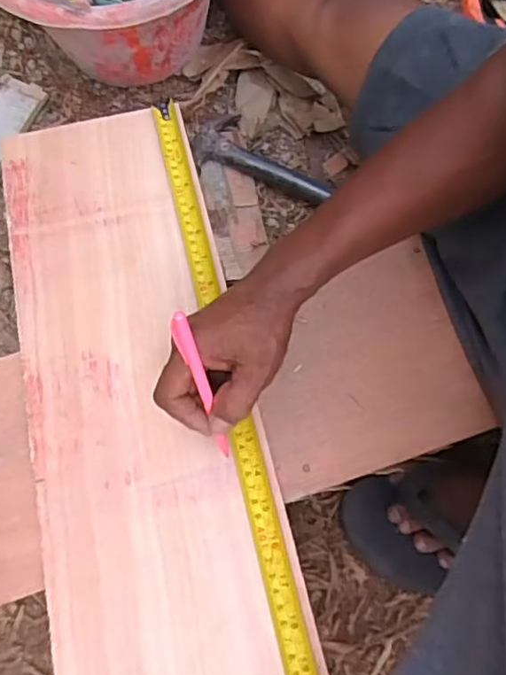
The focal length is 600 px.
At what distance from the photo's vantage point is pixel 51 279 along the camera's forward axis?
1.727 feet

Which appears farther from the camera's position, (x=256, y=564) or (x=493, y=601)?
(x=256, y=564)

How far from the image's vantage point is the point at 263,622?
0.472 metres

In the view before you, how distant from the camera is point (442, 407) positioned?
53.3cm

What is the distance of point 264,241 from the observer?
0.702 m

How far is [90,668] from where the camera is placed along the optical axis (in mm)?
455

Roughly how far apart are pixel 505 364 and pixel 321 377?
0.143 meters

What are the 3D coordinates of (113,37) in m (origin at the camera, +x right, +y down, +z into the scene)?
(-0.154, -0.332, 0.614)

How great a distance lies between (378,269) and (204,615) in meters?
0.309

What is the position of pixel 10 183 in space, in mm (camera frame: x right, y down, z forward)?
(-238, -150, 557)

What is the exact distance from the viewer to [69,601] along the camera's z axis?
465mm

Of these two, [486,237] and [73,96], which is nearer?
[486,237]

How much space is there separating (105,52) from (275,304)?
41.4 cm

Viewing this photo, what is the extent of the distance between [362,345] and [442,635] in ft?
0.705

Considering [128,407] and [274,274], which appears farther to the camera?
[128,407]

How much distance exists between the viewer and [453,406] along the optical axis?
53.3 cm

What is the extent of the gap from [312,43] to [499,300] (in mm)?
314

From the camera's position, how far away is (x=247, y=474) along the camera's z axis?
496mm

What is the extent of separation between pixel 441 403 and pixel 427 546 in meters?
0.172

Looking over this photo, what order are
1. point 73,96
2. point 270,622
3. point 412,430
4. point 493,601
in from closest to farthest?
point 493,601
point 270,622
point 412,430
point 73,96

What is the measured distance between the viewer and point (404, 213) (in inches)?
16.84

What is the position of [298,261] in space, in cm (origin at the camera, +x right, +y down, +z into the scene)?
(3.2, -5.7, 44.0)

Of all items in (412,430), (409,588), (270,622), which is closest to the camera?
(270,622)
